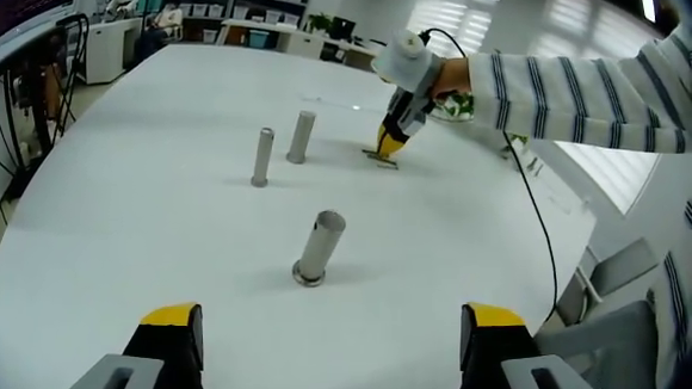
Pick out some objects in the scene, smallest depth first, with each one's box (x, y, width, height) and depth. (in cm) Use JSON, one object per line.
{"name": "silver metal cylinder", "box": [292, 210, 54, 76], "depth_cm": 15.9}
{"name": "silver metal cylinder", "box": [251, 128, 23, 59], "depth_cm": 23.2}
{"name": "silver metal cylinder", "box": [286, 111, 30, 52], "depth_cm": 31.4}
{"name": "white storage bin", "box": [233, 6, 15, 14], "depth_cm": 368.4}
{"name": "white storage bin", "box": [266, 10, 17, 14], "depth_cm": 395.0}

